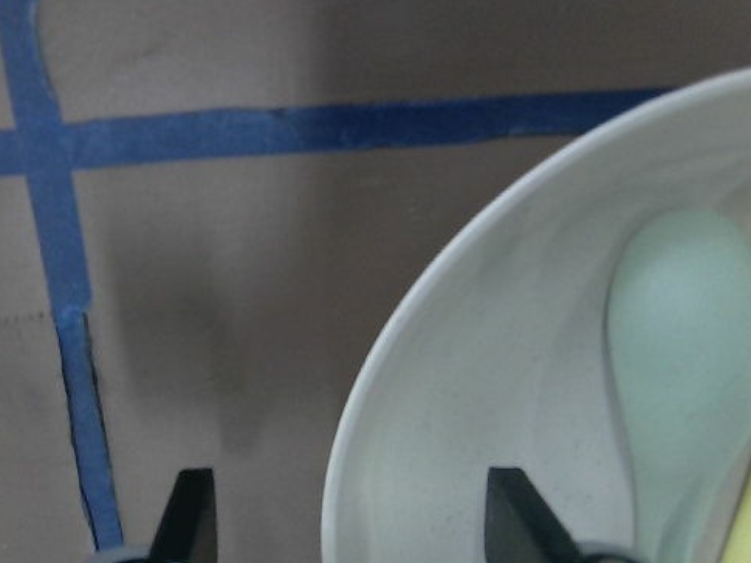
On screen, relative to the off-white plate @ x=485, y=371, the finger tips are lower.
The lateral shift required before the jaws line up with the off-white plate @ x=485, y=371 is 3.2 cm right.
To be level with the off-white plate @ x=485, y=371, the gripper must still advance 1.9 cm.
